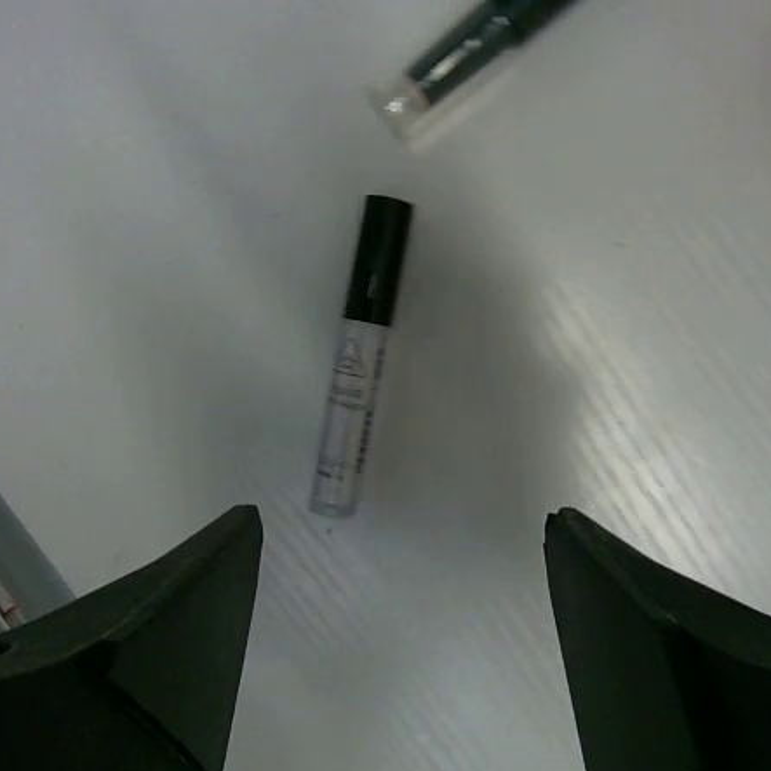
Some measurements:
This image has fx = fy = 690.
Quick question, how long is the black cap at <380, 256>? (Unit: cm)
3.3 centimetres.
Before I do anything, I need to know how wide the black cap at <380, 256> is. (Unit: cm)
1.3 centimetres.
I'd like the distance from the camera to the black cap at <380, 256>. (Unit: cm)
18.4 centimetres.
